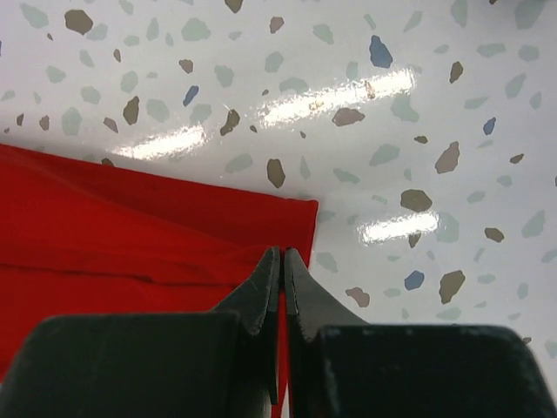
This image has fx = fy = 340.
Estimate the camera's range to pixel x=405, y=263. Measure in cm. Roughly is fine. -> 24
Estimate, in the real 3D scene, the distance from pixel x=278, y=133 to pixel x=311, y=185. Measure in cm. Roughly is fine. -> 4
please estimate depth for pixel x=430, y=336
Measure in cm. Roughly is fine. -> 3
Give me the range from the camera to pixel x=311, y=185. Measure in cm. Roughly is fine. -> 24
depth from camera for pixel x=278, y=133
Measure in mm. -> 235
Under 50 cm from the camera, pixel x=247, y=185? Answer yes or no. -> Yes
